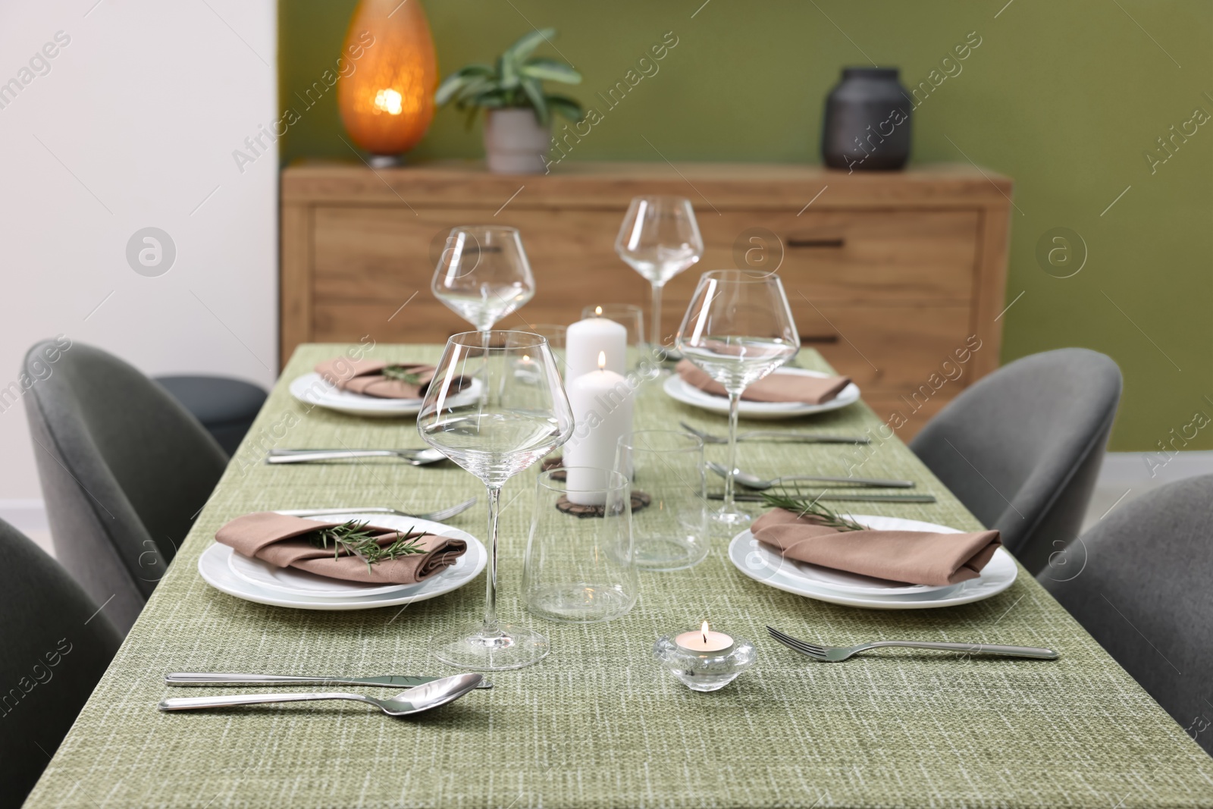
Input: quick q: the silver knife at pixel (297, 679) under 50 centimetres from the cam?
Output: No
Input: Let me know whether the white dinner plate at pixel (879, 598) is farther from the camera than 300 centimetres.
Output: No
Input: If you measured straight from the silver spoon at pixel (387, 706) to the silver knife at pixel (297, 679) with a ruler, what would you get? Tell me briefly.
Output: That's roughly 7 centimetres.
